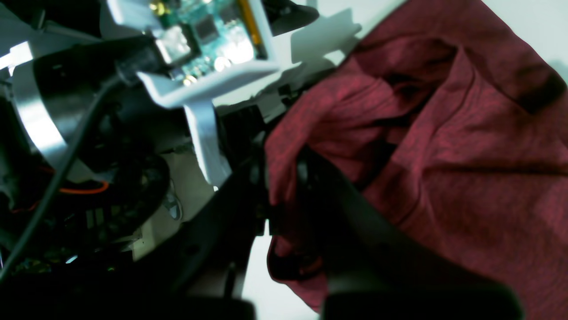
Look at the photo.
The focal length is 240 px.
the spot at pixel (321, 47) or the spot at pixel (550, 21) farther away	the spot at pixel (321, 47)
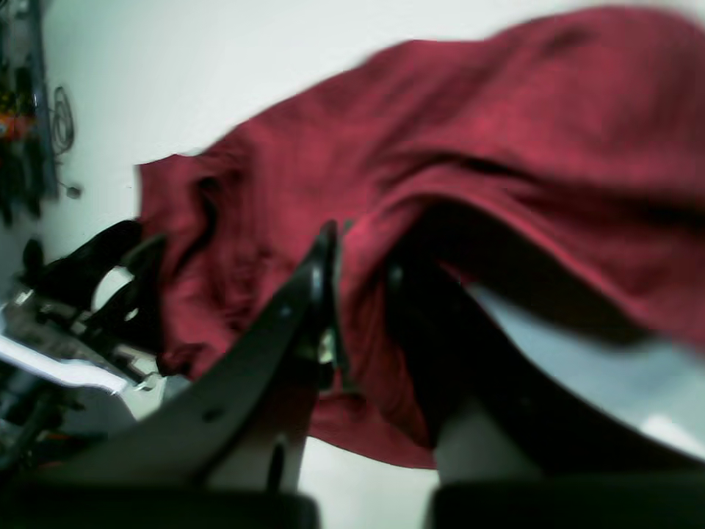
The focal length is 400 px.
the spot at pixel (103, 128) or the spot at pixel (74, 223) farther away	the spot at pixel (74, 223)
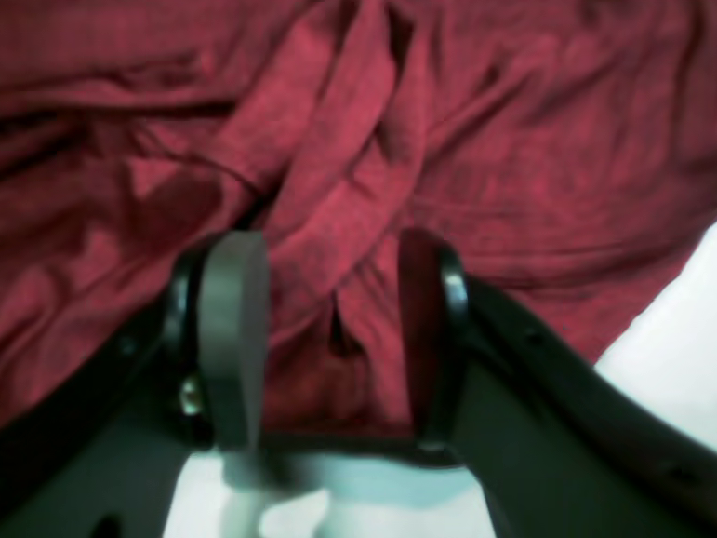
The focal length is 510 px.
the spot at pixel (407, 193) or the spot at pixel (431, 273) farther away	the spot at pixel (407, 193)
